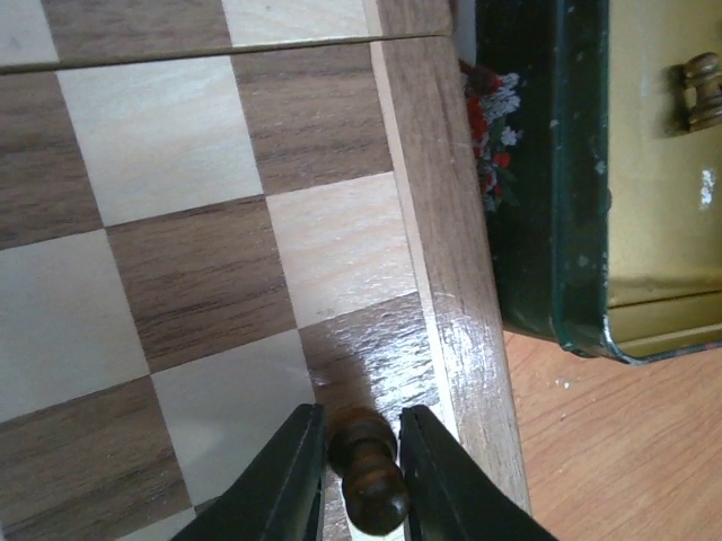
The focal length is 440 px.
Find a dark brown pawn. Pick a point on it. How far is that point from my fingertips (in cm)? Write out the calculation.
Where the fingertips would meet: at (363, 433), depth ≈ 9.5 cm
Dark brown pawn: at (364, 442), depth ≈ 9.3 cm
Forward = object depth - fingertip depth = 9.3 - 9.5 = -0.2 cm
Right of the fingertips ≈ 0.0 cm
Down from the fingertips ≈ 0.1 cm
Distance = √(forward² + right² + down²) = √((-0.2)² + 0.0² + 0.1²) = 0.2 cm
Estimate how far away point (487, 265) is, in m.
0.115
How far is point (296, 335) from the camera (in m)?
0.097
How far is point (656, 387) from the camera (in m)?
0.182
